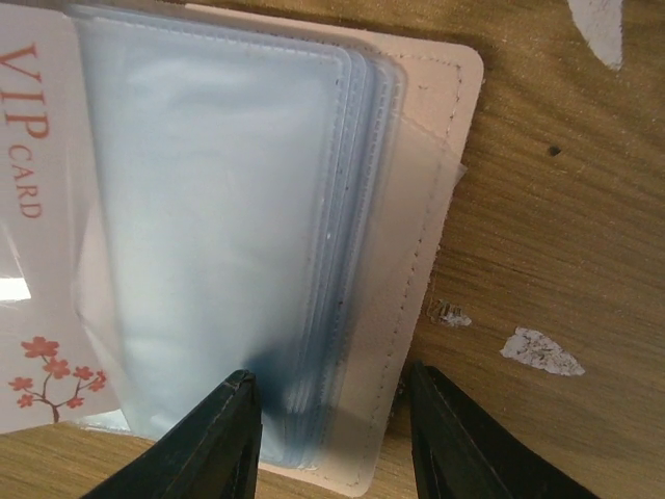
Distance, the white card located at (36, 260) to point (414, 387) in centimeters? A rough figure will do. 8 centimeters
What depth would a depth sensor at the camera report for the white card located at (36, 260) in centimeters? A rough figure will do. 8 centimeters
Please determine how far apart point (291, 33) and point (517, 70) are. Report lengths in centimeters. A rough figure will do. 4 centimeters
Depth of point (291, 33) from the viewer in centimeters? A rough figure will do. 8 centimeters
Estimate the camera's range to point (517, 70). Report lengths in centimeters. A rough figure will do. 8 centimeters
